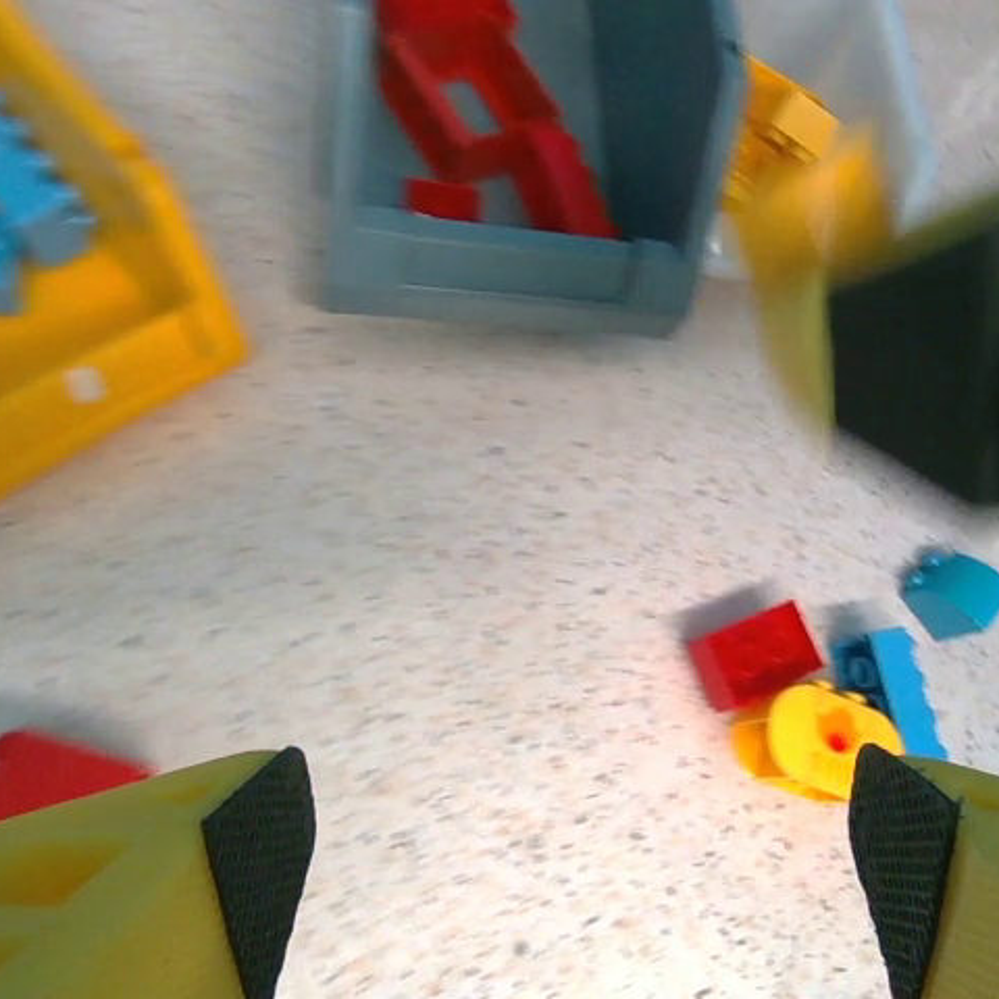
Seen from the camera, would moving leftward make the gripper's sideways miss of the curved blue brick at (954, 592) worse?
Yes.

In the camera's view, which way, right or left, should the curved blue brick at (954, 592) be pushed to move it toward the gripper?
Left.

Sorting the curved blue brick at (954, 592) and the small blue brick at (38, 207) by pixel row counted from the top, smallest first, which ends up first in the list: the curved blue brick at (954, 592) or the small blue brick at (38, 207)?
The small blue brick.

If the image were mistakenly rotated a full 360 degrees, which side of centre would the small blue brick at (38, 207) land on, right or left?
Left.

